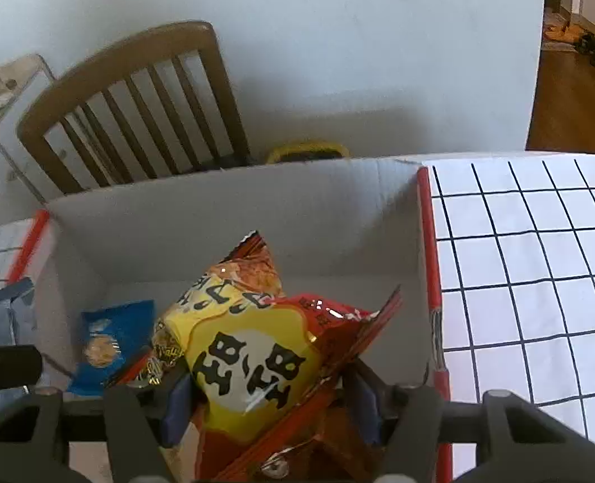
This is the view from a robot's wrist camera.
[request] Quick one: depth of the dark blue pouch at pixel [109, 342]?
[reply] approx. 276 mm
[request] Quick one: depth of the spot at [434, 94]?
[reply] approx. 1053 mm
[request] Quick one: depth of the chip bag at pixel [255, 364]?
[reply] approx. 122 mm
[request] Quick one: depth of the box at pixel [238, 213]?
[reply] approx. 279 mm
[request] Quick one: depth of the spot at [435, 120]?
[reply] approx. 1120 mm
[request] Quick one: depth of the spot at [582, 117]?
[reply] approx. 1503 mm
